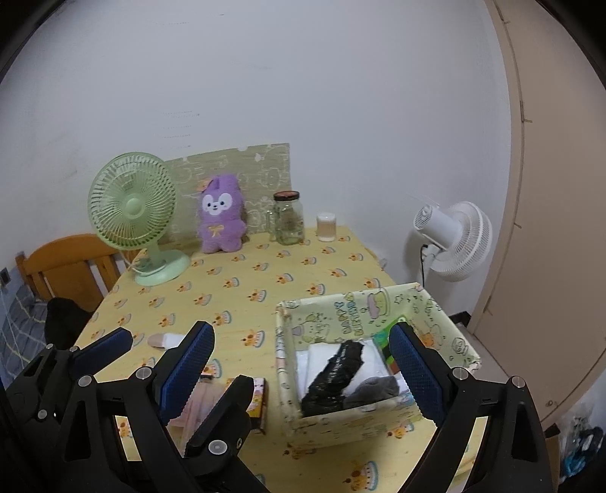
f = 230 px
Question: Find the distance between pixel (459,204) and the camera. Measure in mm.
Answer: 672 millimeters.

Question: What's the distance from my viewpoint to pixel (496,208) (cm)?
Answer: 84.3 centimeters.

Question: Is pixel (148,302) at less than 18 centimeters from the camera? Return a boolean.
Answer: False

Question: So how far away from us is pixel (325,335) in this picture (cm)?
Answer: 29.7 centimeters.

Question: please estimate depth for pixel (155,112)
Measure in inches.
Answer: 19.7 inches.

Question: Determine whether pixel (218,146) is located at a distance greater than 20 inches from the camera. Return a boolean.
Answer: True

